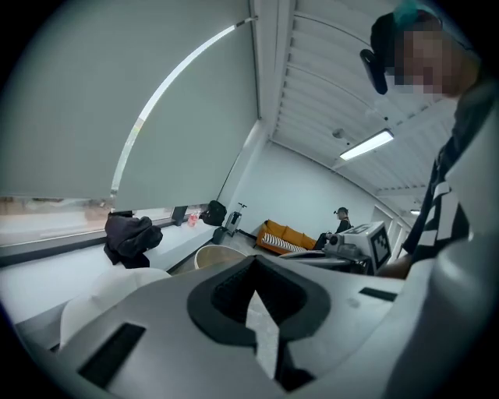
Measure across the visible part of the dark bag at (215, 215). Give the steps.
Real size ~ 32.9 cm
Edge pixels: (207, 209), (223, 221)
Apparent size = sqrt((223 - 207)**2 + (221 - 209)**2) = 20 px
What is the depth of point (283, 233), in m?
2.858
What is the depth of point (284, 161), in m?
3.021
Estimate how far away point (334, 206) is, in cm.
294.8
